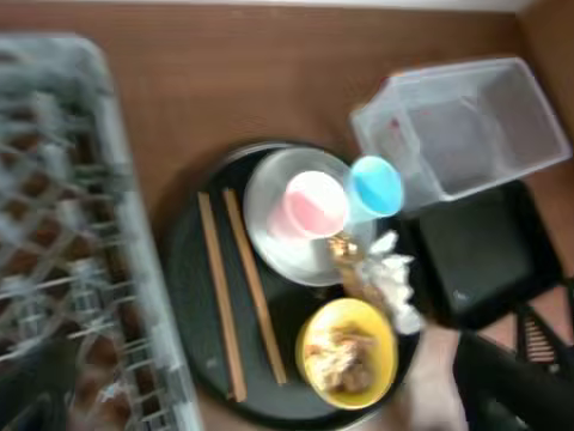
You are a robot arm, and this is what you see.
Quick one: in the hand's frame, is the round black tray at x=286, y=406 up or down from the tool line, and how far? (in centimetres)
down 32.1
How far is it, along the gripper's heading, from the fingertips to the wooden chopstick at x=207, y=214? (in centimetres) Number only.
35.5
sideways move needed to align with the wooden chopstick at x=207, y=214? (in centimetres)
left 7.3
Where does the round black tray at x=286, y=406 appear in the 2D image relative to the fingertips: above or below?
below
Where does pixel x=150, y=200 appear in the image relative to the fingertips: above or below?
above
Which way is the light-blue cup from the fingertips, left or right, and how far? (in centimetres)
right 13.9
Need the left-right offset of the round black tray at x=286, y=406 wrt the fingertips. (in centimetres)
right 2.2
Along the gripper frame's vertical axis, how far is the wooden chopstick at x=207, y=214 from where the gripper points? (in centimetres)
down 13.4
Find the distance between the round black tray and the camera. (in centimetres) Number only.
44.6
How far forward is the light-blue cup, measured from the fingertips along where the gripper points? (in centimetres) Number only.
40.0
